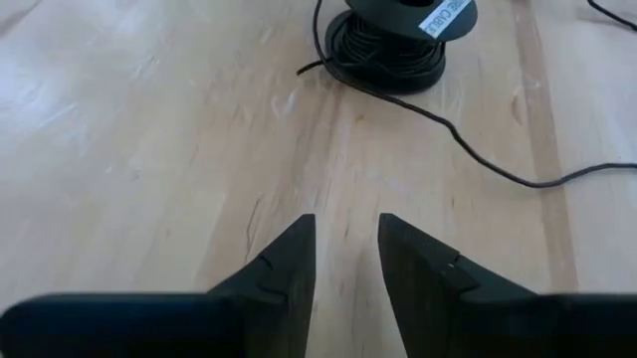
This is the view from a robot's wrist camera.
Is the pointing axis of your fingers within 3.2 centimetres of the spool @ (399,36)? Answer yes or no.
No
If the end effector travels 10 centimetres straight along where it's pointed, does it stop short of the spool @ (399,36)? Answer yes or no.
No
